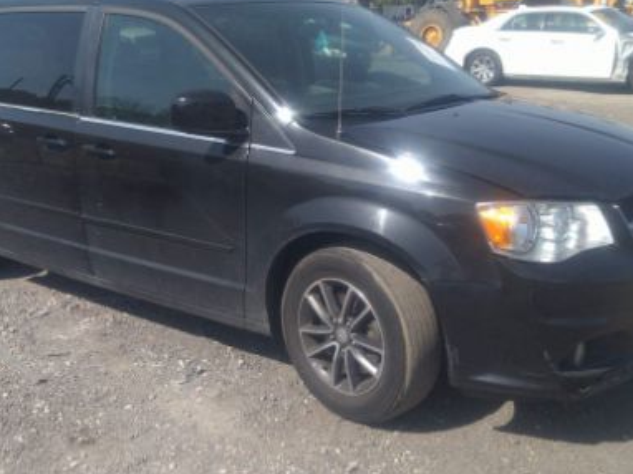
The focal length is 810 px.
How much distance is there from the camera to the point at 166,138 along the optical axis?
3979mm

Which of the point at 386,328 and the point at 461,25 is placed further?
the point at 461,25

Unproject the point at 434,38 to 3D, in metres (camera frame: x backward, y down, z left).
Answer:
(-20.78, -5.01, -2.98)

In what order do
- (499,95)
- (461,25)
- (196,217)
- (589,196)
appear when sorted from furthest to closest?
(461,25) > (499,95) > (196,217) > (589,196)

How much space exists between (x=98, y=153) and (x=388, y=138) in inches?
64.0

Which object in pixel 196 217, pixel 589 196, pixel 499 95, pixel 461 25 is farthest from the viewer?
pixel 461 25

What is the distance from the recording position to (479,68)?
56.9 ft

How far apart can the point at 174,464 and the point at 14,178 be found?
2273mm

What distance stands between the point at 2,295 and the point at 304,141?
2.79m

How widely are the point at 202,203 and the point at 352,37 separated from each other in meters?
1.34

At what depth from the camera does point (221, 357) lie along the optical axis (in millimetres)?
4349

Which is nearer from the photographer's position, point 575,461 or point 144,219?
point 575,461

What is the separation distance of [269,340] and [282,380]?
50 centimetres

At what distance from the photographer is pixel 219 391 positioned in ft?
13.1

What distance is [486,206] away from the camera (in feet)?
10.4

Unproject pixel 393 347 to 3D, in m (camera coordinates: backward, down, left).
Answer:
(-3.39, 0.46, -0.32)

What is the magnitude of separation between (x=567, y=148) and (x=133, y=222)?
2.15 m

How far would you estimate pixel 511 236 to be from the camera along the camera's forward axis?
316cm

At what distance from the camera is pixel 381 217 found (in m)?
3.34

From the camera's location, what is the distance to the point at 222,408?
3829 mm

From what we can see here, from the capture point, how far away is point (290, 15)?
173 inches

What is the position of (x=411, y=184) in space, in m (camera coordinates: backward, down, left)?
(-3.29, -0.21, -0.38)
